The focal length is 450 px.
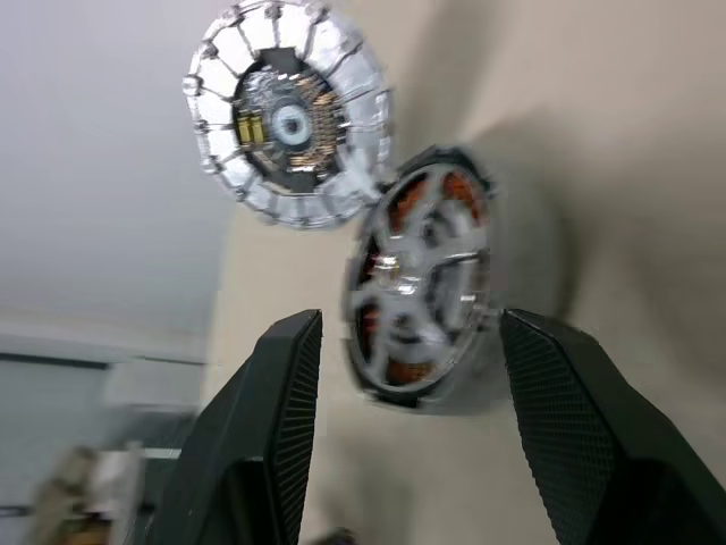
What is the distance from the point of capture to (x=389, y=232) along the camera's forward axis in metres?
0.170

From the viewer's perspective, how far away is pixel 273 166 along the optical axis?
7.66 inches

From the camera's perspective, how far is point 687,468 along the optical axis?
6.0 centimetres

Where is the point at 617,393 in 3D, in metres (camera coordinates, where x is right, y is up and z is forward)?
(0.039, -0.018, 0.068)

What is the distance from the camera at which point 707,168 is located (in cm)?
9.8

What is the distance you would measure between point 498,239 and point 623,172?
3.5 centimetres

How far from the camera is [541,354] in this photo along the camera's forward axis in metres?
0.081

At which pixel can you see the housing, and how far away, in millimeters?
(425,283), 143 millimeters

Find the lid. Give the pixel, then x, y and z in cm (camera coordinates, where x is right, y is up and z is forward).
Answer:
(290, 114), at (-2.9, 6.7, 18.3)

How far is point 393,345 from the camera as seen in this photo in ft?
0.499

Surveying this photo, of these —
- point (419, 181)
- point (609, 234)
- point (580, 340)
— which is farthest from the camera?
point (419, 181)

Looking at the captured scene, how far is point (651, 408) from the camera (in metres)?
0.066

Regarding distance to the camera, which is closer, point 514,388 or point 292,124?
point 514,388

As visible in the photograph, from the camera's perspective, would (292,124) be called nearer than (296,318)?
No

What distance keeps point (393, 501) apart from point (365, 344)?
6.6cm

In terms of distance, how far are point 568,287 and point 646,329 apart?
0.076 feet

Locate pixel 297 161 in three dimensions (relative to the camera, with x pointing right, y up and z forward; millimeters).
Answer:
(-28, 50, 192)

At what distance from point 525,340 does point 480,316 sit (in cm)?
3.0

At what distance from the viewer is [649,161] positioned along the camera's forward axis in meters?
0.109
